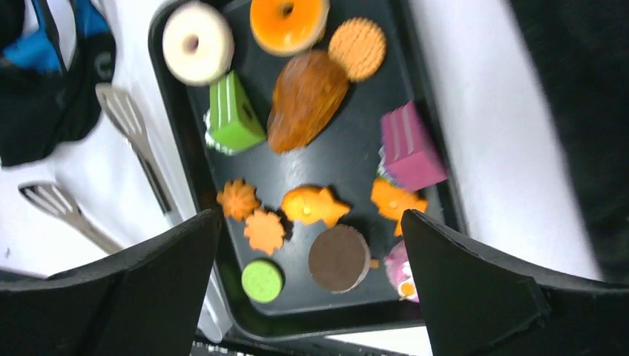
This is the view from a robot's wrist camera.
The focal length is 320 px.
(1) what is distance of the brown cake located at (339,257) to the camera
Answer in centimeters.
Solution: The depth is 27.5cm.
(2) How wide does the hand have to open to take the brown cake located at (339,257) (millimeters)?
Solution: roughly 58mm
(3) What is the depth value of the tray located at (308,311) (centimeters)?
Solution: It's roughly 32.7cm from the lens.
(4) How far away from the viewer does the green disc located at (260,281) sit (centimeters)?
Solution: Roughly 32.9cm from the viewpoint.
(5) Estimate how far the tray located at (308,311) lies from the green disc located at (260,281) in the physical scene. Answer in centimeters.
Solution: Estimated: 5.8cm.
